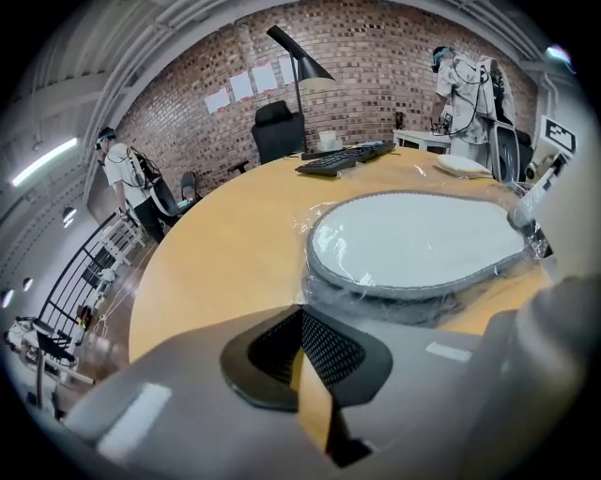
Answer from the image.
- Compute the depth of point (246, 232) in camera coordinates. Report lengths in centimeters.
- 22.5 centimetres
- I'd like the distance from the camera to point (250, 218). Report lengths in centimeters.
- 25.6 centimetres
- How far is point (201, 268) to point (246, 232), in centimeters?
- 9.0 centimetres
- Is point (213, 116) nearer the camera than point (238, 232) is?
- no
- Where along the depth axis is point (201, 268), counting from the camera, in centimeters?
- 18.6 centimetres
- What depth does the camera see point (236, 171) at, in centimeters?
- 175.2 centimetres
